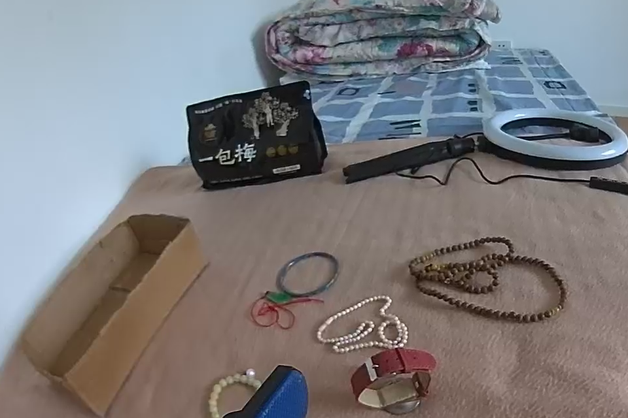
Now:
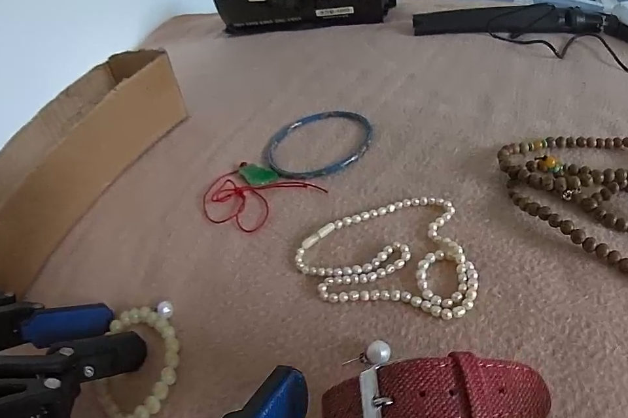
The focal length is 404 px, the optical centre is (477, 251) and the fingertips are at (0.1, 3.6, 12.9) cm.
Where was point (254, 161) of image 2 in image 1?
[273, 290]
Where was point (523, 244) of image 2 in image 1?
[426, 310]
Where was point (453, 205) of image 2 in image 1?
[390, 298]
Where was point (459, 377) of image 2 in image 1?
[398, 354]
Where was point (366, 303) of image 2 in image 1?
[357, 350]
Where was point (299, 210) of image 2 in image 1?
[311, 313]
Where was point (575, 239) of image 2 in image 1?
[451, 302]
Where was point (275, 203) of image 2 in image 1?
[296, 312]
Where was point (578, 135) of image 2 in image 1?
[453, 244]
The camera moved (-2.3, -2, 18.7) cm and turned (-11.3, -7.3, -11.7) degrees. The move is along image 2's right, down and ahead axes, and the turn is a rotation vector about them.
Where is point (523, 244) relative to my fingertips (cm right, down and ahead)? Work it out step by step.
Same point in image 1: (426, 310)
Lens distortion: small
Without the rotation = (426, 310) rotated by (11.3, 7.3, 11.7) degrees = (475, 224)
Disparity in x = 475 - 523 = -48 px
Pixels from centre = 475 - 477 = -2 px
Depth = (focal length * move right - pixels from centre * move ahead) / disparity = (404 * (-2.3) - (-2) * 18.7) / (-48) = (-929.2 - (-37.4)) / (-48) = -891.8 / (-48) = 18.6 cm
Right of the camera = (x - centre x) * depth / focal length = (523 - 477) * 18.6 / 404 = 2.1 cm
Down from the camera = (y - centre y) * depth / focal length = (244 - 251) * 18.6 / 404 = -0.3 cm
From the fingertips = (right, down, depth) - fingertips = (2.1, -0.3, 18.6) - (0.1, 3.6, 12.9) = (2.0, -3.9, 5.7) cm
Would closing now pinch that exact spot? no
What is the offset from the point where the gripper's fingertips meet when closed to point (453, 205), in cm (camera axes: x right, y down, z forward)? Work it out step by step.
Same point in image 1: (390, 298)
Lens distortion: too large to triangulate
Depth ~ 19.4 cm
Right of the camera = (x - centre x) * depth / focal length = (453 - 477) * 19.4 / 404 = -1.2 cm
Down from the camera = (y - centre y) * depth / focal length = (205 - 251) * 19.4 / 404 = -2.2 cm
From the fingertips = (right, down, depth) - fingertips = (-1.2, -2.2, 19.4) - (0.1, 3.6, 12.9) = (-1.3, -5.8, 6.5) cm
Would closing now pinch that exact spot? no
